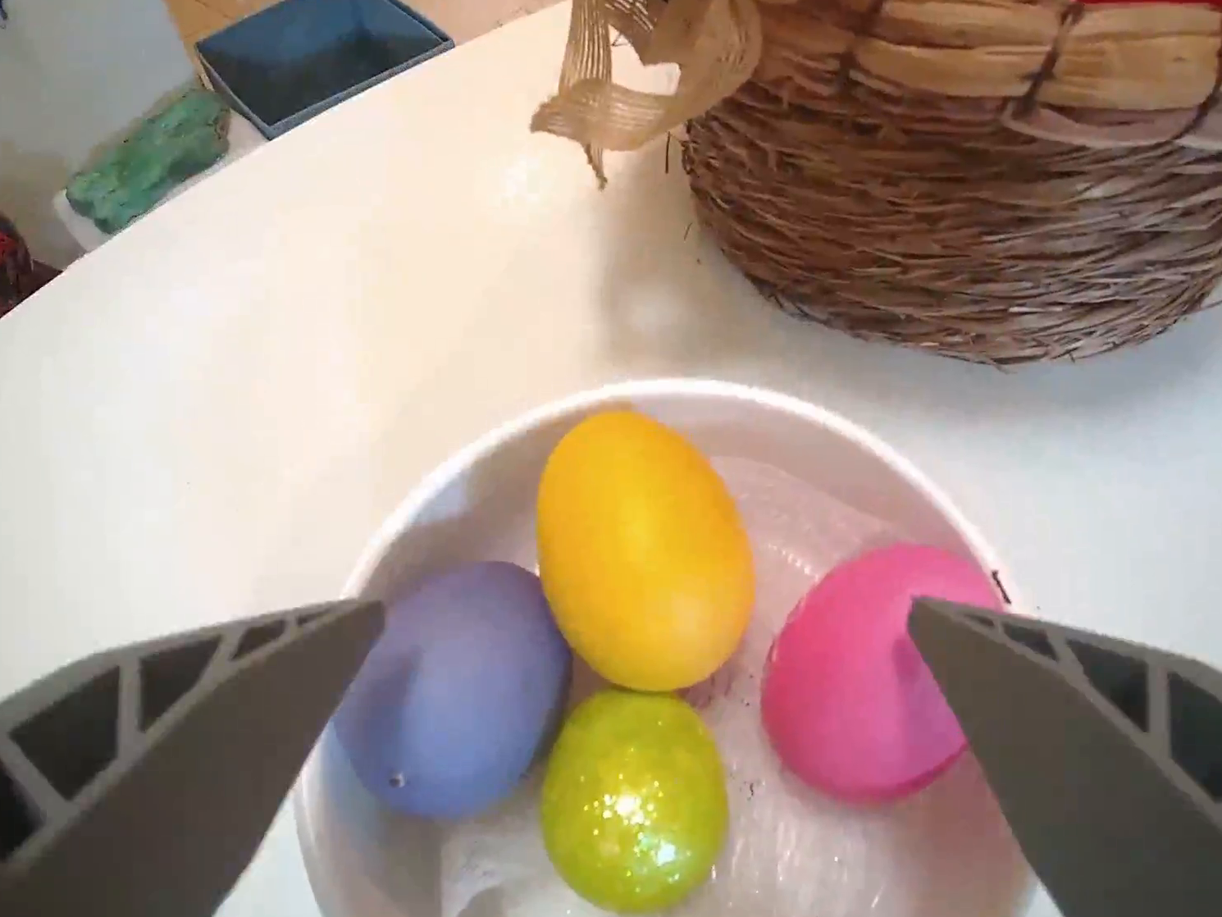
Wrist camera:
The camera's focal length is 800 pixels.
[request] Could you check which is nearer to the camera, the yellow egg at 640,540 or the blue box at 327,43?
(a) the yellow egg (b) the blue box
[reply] a
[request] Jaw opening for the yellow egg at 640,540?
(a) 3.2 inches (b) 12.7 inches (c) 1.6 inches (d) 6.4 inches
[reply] c
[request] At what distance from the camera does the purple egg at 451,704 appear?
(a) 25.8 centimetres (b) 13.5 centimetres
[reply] b
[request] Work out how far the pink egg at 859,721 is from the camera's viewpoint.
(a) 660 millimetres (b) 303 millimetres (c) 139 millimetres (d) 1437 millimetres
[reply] c
